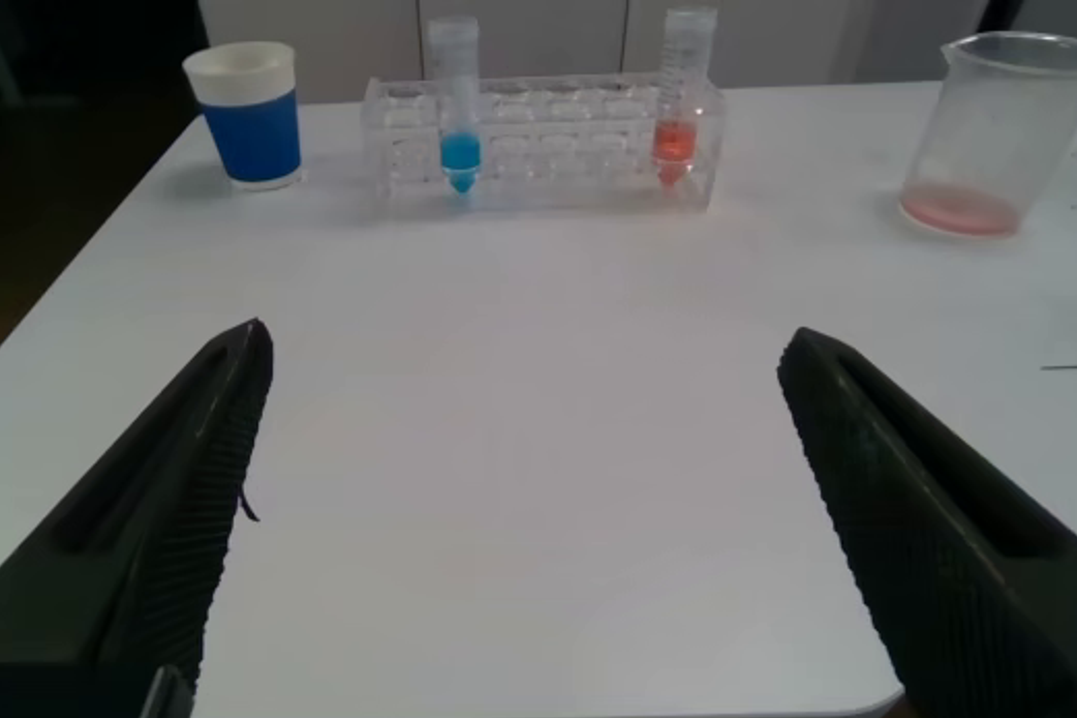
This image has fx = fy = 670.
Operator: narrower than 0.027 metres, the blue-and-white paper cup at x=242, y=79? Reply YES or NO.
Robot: NO
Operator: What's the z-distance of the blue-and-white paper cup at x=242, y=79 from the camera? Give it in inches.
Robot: 17.8 inches
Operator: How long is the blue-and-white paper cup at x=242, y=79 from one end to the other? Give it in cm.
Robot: 10.5 centimetres
